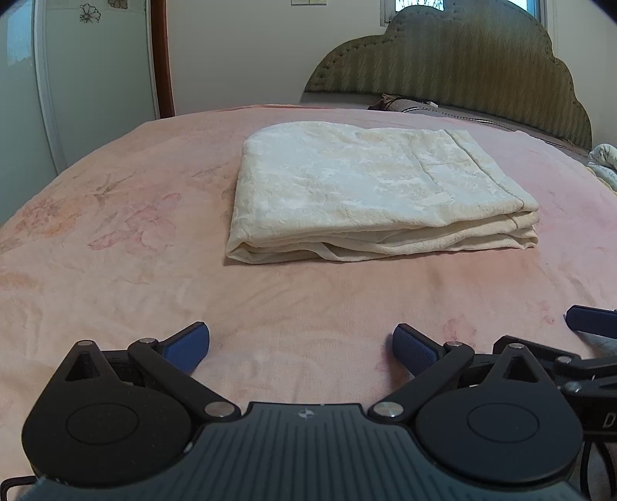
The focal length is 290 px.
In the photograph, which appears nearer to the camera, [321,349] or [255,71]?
[321,349]

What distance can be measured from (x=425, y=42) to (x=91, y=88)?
1553 mm

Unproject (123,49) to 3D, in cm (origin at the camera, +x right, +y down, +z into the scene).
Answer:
(-83.8, -97.1, 84.9)

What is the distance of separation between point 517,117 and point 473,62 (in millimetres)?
474

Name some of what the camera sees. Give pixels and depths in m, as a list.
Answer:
- bed [116,251]: 0.198 m

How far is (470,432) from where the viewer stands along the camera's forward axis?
46mm

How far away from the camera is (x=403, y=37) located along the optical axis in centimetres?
106.5

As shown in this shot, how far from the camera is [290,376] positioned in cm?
12.9

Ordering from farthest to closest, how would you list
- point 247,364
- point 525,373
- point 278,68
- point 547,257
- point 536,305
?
1. point 278,68
2. point 547,257
3. point 536,305
4. point 247,364
5. point 525,373

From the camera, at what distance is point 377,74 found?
3.941 ft

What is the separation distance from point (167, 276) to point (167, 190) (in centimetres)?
14.0

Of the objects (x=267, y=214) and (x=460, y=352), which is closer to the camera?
(x=460, y=352)

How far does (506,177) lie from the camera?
0.789ft

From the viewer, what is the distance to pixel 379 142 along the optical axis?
306 millimetres

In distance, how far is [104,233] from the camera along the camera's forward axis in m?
0.216

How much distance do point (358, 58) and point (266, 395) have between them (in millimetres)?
1516

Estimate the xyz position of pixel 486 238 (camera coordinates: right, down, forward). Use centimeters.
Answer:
(15.0, -1.9, 20.6)

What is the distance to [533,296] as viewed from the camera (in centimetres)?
16.4
